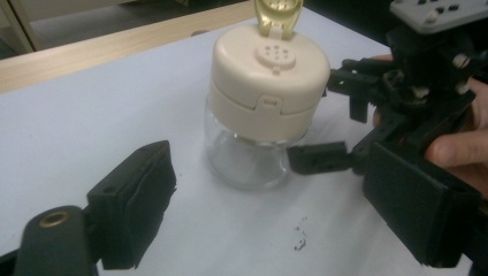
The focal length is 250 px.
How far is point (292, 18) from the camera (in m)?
0.16
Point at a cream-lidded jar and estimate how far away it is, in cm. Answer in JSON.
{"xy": [269, 68], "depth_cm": 14.4}
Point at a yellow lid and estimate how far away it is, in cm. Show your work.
Location: (276, 12)
Opposite edges: (258, 19), (297, 19)
Apparent span = 297 − 258 = 39 px
Real span ≈ 2.6 cm
Distance from the camera = focal length × real span / apparent span = 250 × 2.6 / 39 = 16.7 cm
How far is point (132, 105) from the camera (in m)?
0.27
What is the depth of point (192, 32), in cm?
44.2
